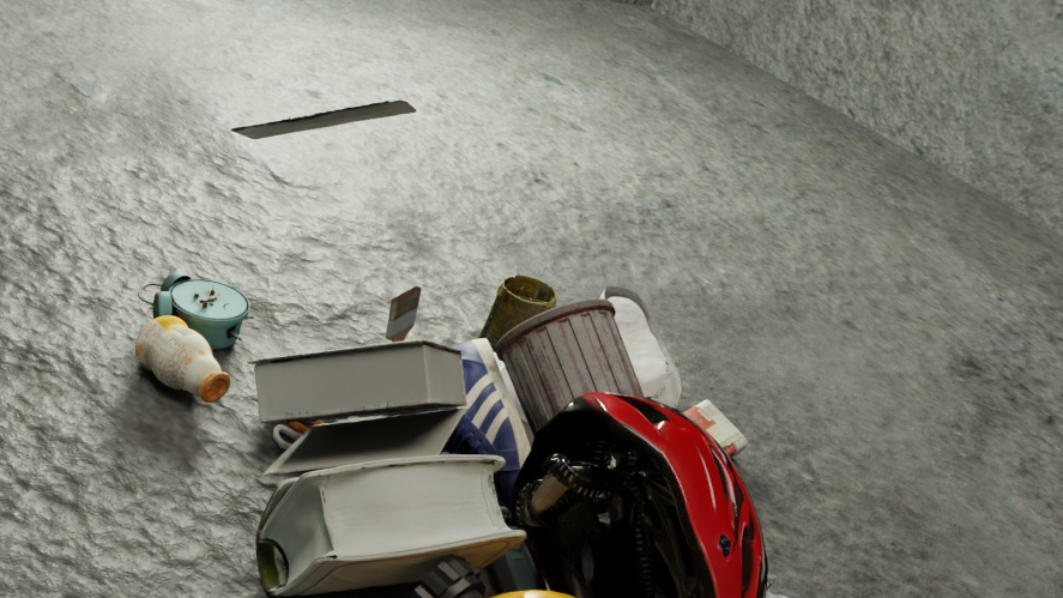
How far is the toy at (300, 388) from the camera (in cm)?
116.0
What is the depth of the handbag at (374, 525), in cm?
94.3
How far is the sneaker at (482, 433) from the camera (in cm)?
113.0
